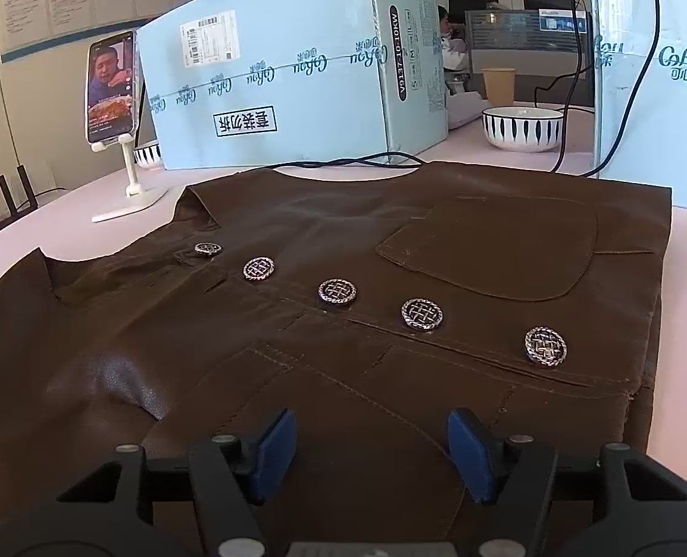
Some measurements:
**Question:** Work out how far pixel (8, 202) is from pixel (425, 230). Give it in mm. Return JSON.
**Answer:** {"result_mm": 1634}

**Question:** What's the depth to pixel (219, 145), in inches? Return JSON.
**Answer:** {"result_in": 26.2}

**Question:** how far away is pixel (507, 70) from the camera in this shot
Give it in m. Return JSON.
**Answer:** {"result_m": 0.852}

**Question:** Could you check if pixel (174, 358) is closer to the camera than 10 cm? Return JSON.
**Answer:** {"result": false}

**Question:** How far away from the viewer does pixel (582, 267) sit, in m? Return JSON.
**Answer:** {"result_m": 0.230}

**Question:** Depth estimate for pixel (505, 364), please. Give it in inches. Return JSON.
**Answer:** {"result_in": 7.1}

